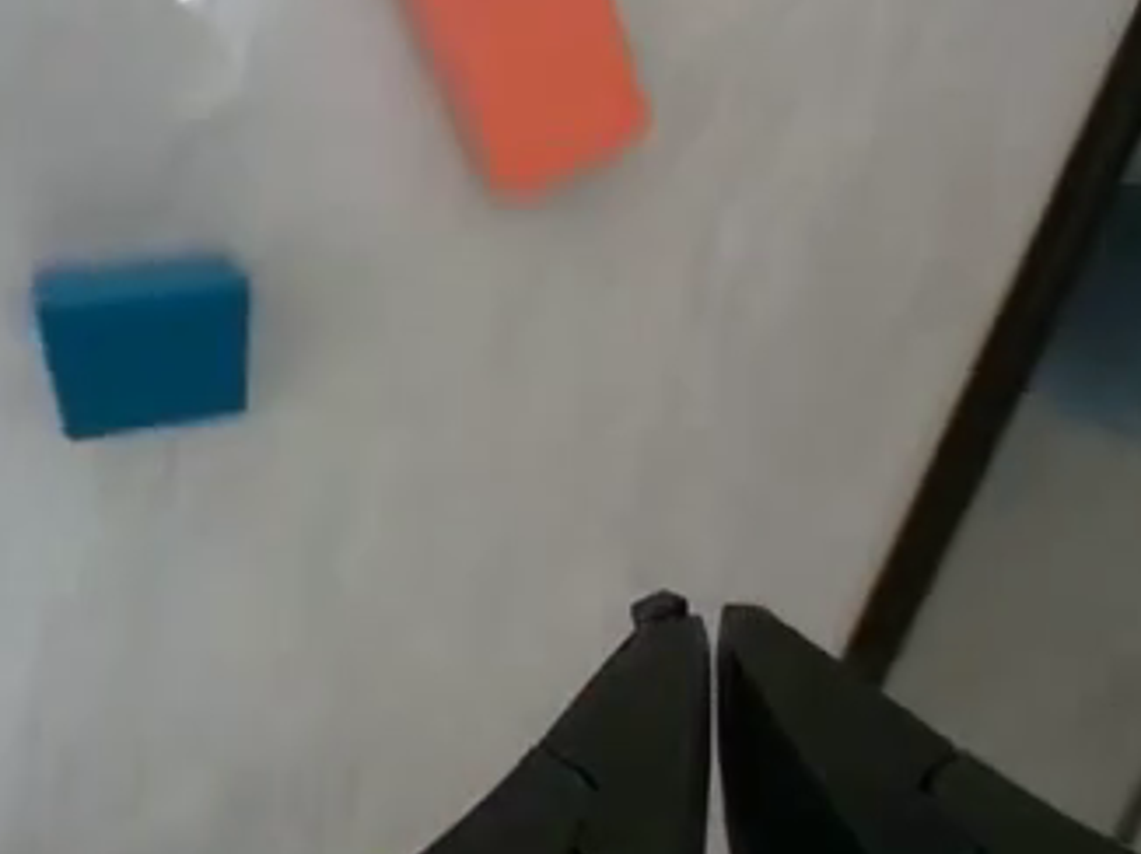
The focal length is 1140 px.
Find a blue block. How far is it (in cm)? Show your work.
Pixel: (148, 320)
Edge pixels: (47, 355), (245, 327)
Size in pixels = √((245 − 47)² + (355 − 327)²) = 200 px
Actual size ≈ 3.0 cm
Distance = focal length × actual size / size in pixels = 1140 × 3.0 / 200 = 17.1 cm
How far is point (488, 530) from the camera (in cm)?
23.1
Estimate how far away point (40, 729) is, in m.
0.204
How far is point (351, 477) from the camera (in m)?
0.214
